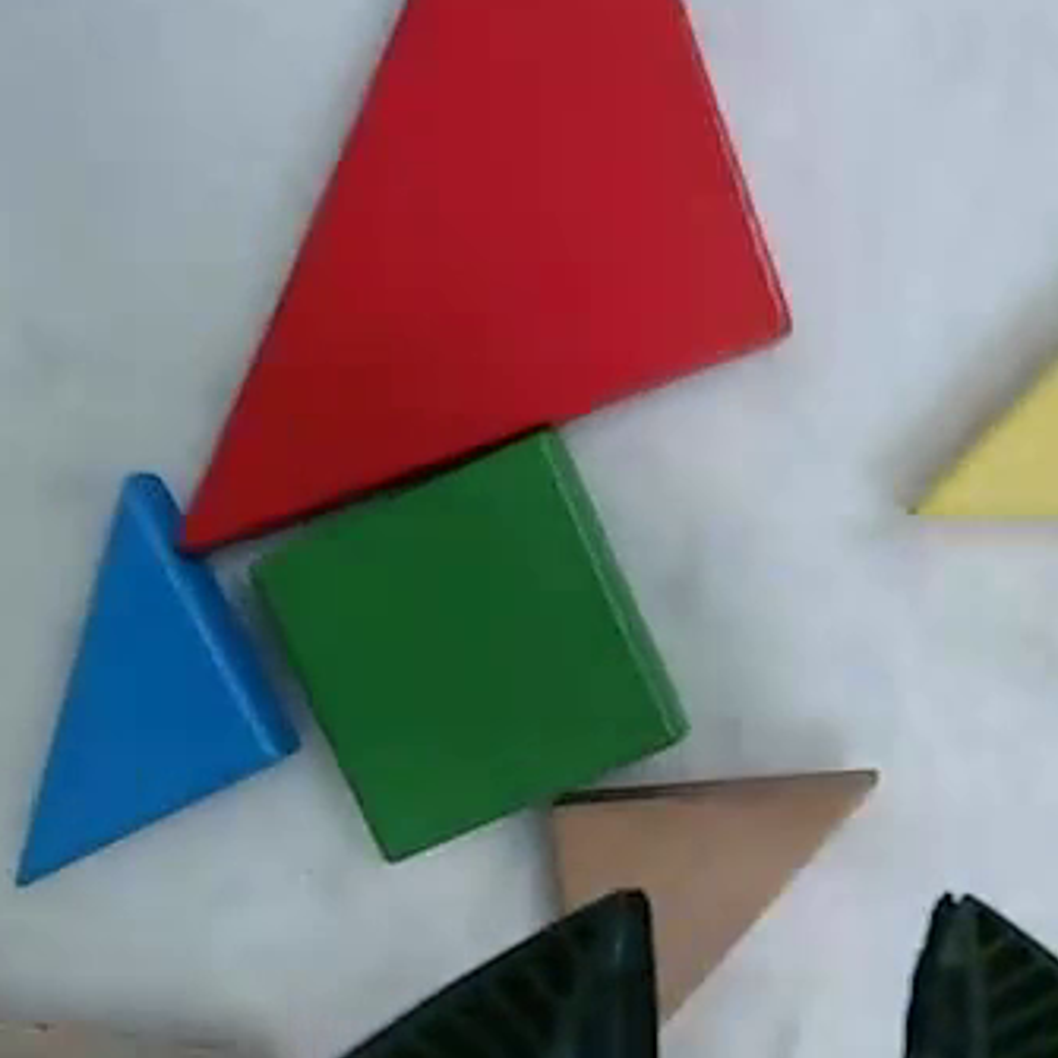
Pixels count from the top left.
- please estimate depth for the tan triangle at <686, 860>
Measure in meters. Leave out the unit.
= 0.156
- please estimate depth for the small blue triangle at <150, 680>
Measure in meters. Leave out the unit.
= 0.155
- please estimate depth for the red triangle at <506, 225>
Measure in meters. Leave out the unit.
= 0.146
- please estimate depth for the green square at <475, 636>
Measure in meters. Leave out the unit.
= 0.153
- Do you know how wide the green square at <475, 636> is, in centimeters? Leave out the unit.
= 3.7
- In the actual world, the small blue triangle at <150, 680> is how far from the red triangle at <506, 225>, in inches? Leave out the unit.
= 2.4
